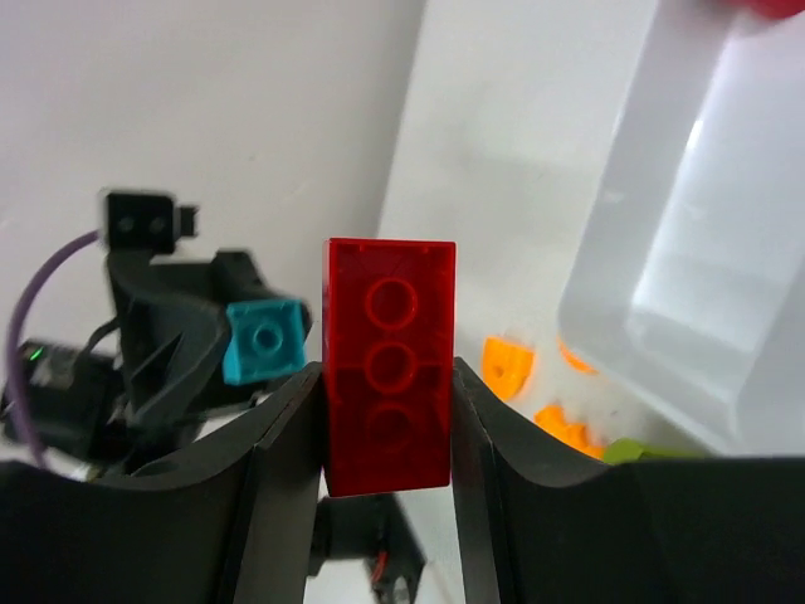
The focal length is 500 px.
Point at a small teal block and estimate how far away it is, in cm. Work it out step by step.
Position in the image: (267, 346)
Endpoints: (259, 301), (266, 379)
Size in pixels = sqrt((266 - 259)^2 + (379 - 301)^2) = 78 px
Real size ≈ 3.5 cm
Distance = focal length * real size / size in pixels = 500 * 3.5 / 78 = 22.4 cm
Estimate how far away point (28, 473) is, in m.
0.04
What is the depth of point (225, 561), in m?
0.06
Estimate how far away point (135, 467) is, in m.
0.34
